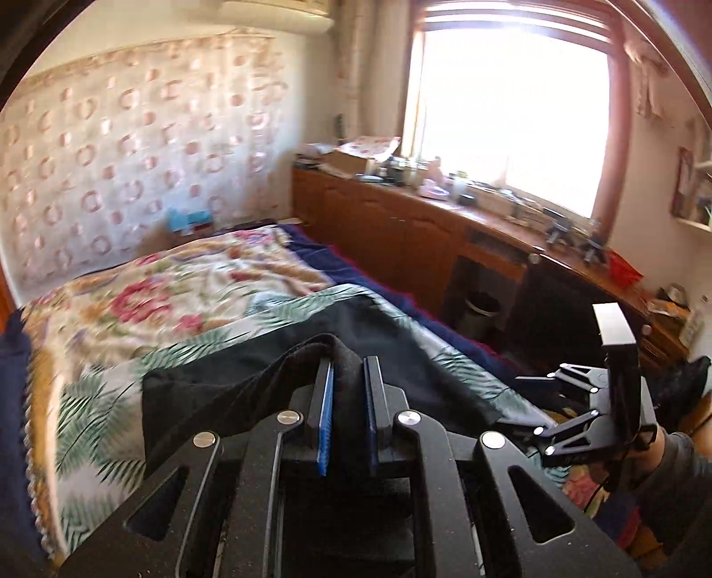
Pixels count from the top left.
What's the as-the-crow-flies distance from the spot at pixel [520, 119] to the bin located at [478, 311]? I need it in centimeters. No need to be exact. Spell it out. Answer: One hundred twenty-five centimetres
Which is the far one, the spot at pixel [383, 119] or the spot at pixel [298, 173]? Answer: The spot at pixel [298, 173]
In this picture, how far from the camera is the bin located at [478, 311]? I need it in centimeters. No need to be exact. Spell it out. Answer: One hundred forty-four centimetres
